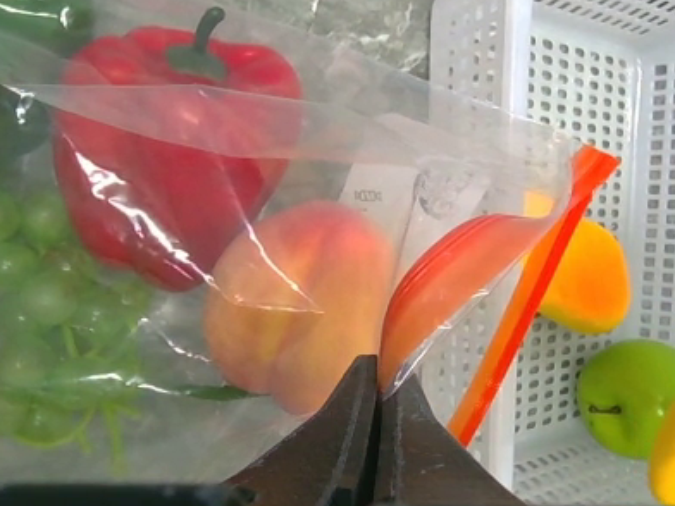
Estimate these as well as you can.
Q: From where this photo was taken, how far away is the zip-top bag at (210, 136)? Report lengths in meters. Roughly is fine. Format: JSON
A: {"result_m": 0.25}
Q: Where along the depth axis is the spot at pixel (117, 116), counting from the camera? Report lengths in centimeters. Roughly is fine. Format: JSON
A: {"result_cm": 25}
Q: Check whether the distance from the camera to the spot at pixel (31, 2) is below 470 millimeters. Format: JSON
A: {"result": true}
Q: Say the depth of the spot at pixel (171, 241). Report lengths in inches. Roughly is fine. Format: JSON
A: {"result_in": 10}
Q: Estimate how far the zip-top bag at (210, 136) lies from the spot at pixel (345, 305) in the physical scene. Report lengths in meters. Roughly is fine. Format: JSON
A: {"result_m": 0.08}
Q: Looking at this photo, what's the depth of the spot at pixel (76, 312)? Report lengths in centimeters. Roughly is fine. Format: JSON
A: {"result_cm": 26}
